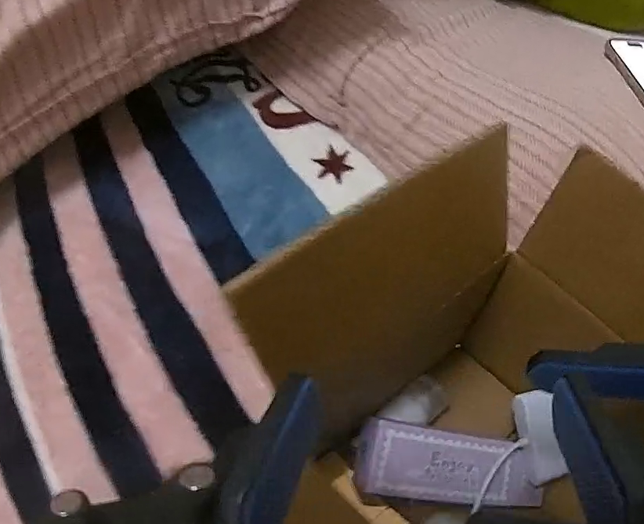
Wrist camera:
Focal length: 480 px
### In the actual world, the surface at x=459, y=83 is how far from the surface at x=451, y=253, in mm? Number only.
226

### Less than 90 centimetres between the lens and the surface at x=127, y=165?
yep

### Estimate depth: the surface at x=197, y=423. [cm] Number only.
27.0

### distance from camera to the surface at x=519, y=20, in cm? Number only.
43.5

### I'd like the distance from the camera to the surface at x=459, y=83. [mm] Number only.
358

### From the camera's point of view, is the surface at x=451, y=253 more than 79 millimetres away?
yep

